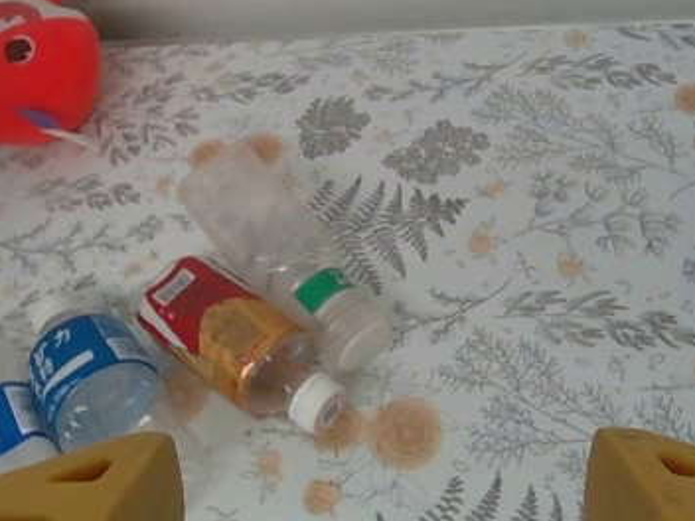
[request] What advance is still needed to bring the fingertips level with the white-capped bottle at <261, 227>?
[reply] 0.355 m.
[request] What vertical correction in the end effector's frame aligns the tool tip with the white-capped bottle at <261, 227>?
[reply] Down 0.165 m.
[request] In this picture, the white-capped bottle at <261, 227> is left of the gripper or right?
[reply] Left.
